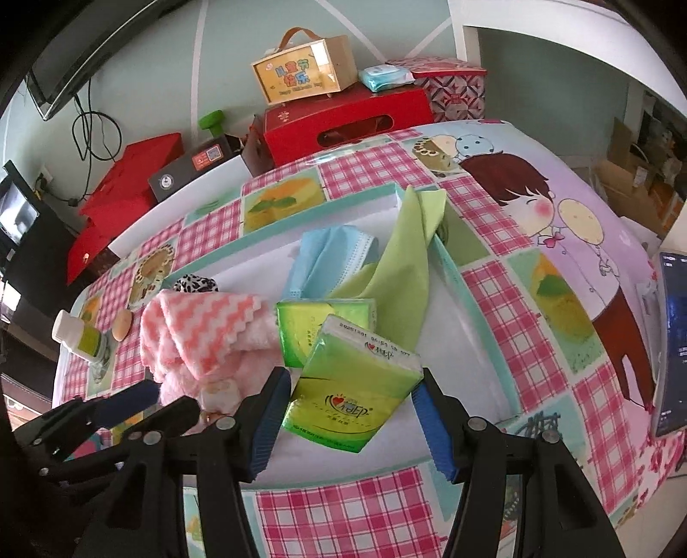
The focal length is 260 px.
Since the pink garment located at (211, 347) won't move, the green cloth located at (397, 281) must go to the left in the image to meet it.
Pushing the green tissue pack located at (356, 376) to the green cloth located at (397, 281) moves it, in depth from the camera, farther
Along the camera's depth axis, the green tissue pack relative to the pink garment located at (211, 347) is closer.
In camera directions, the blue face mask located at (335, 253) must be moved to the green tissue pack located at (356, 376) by 1.4 cm to the right, 7.2 cm down and 11.6 cm back.
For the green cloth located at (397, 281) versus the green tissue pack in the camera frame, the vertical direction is up.
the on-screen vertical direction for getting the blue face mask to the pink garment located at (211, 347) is down
